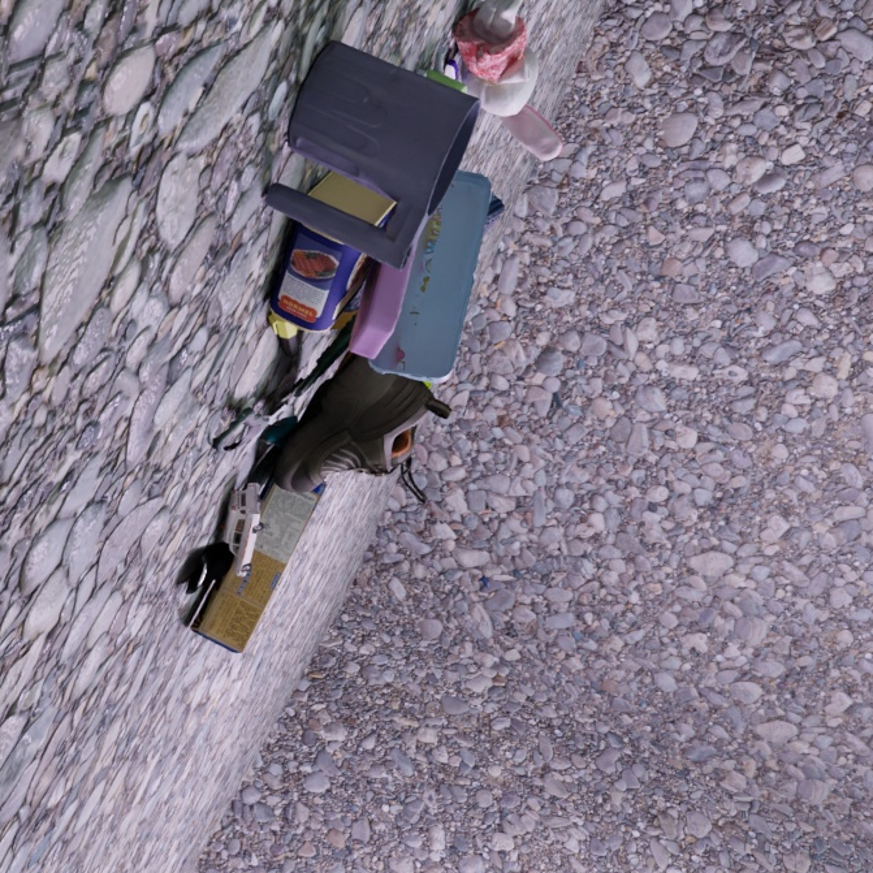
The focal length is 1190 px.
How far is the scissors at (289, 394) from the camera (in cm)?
104.5
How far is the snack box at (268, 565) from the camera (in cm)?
128.3
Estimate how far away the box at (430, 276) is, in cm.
99.9
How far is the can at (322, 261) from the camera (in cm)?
93.8
